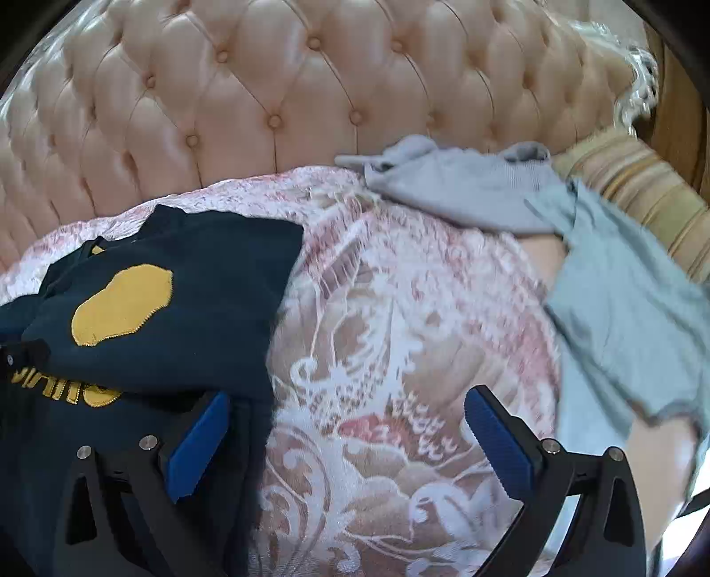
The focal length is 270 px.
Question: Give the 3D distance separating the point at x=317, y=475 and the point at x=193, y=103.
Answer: 47.8 cm

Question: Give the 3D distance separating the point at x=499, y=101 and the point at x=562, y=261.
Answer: 36.8 cm

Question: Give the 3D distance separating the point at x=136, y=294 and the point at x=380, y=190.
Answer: 23.8 cm

